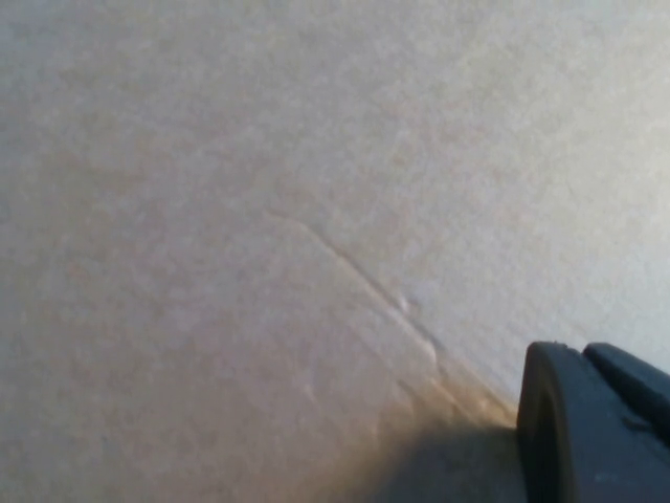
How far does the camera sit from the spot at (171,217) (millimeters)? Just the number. 125
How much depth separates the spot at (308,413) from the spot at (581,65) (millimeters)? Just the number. 68
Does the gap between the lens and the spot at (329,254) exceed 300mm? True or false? false
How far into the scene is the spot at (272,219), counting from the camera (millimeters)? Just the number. 131
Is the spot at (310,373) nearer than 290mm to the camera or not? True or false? true
